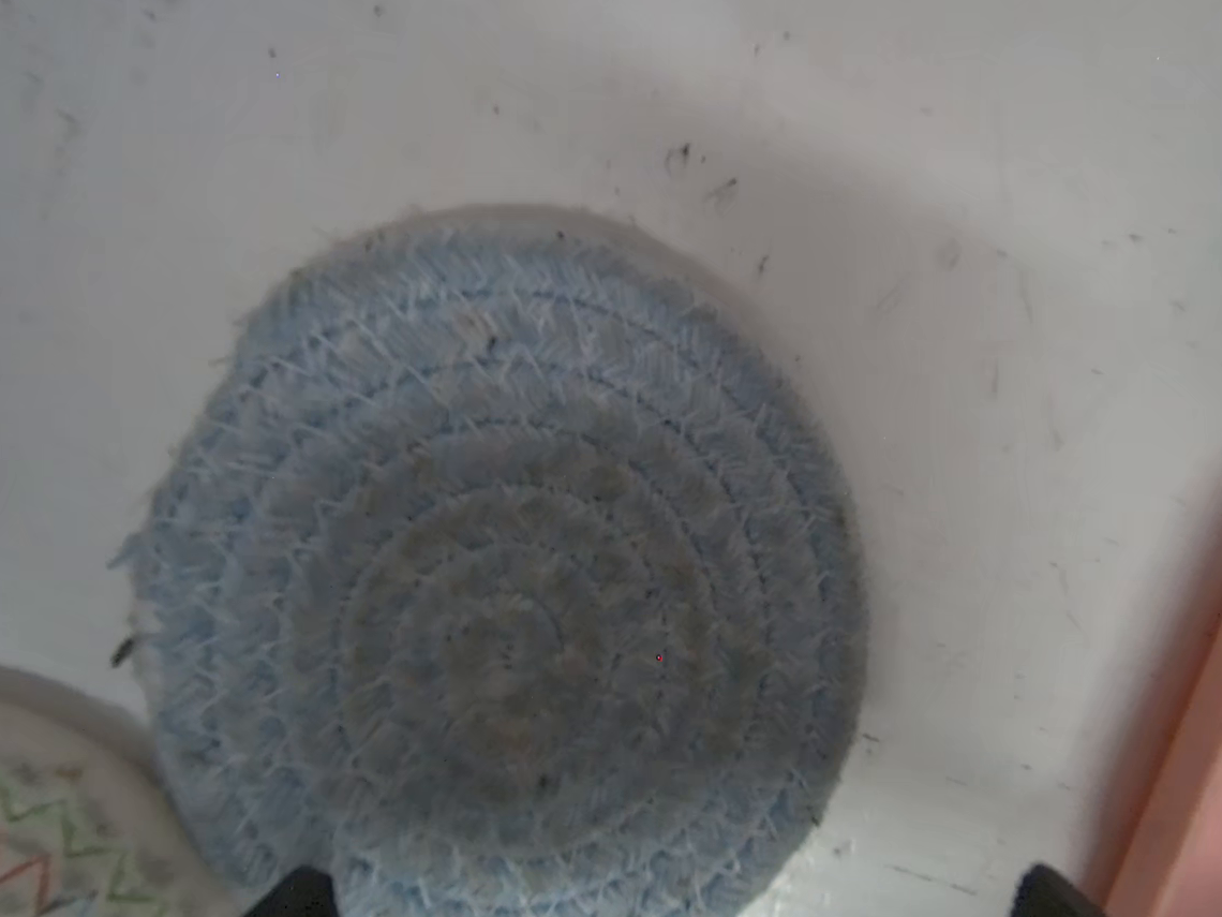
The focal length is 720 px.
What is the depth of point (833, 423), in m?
0.11
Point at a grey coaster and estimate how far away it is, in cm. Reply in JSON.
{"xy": [495, 567], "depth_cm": 10.2}
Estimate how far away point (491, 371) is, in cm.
9.8
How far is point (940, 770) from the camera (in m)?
0.12
